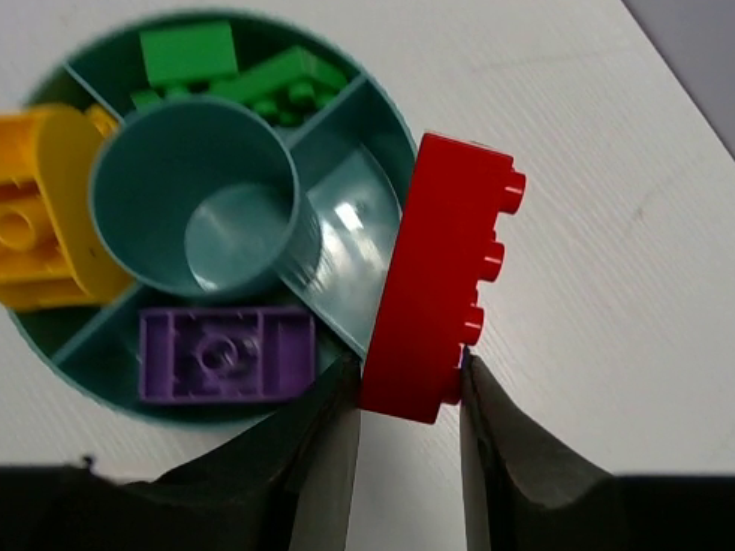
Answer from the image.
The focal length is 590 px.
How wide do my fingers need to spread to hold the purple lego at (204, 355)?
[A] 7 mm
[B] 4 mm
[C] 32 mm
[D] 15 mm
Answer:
C
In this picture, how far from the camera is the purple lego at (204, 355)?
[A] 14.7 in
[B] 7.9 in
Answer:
B
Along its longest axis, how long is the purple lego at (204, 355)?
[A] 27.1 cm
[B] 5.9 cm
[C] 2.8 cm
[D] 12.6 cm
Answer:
B
